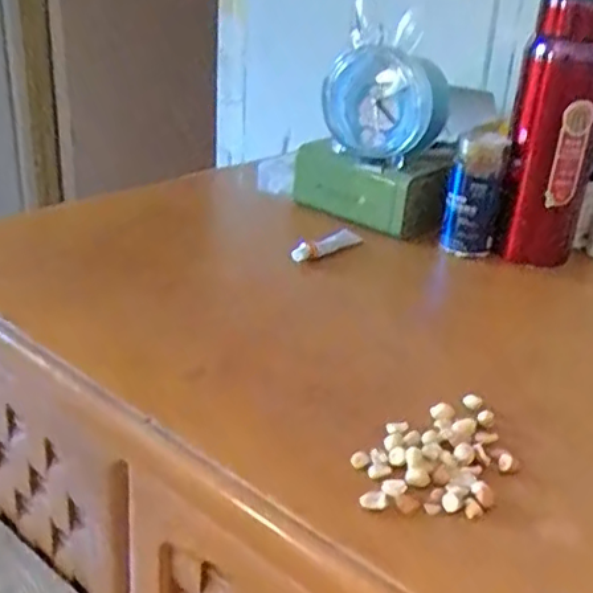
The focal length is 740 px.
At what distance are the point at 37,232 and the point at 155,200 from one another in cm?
16.1

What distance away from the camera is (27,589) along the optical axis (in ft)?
1.910

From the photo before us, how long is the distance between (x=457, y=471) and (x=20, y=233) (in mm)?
740

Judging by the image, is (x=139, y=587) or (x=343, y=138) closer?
(x=139, y=587)

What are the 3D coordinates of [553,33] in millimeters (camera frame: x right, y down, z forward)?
(230, -235, 652)

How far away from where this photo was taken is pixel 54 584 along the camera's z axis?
1.930ft

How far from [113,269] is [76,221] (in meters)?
0.099

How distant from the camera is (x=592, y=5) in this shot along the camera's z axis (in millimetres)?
630

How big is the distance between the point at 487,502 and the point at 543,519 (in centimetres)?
3.0

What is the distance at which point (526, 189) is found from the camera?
0.699m

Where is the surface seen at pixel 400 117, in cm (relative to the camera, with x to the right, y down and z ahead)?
(10.6, -18.2, 75.0)

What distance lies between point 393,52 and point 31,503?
20.90 inches

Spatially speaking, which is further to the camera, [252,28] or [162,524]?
[252,28]

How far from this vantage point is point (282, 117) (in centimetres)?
116.2

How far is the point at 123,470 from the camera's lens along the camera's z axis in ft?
1.587

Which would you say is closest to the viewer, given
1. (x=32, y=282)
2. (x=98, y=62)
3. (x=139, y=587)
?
(x=139, y=587)

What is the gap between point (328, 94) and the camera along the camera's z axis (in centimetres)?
79.3

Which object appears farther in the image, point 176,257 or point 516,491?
point 176,257

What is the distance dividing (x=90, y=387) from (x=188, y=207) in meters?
0.513

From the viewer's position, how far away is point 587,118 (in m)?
0.654

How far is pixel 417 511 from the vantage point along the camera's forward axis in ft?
1.277

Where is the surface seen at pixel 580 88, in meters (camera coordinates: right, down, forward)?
(0.255, -0.187, 0.655)

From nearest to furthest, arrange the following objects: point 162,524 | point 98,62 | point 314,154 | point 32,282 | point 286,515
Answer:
point 286,515, point 162,524, point 314,154, point 98,62, point 32,282
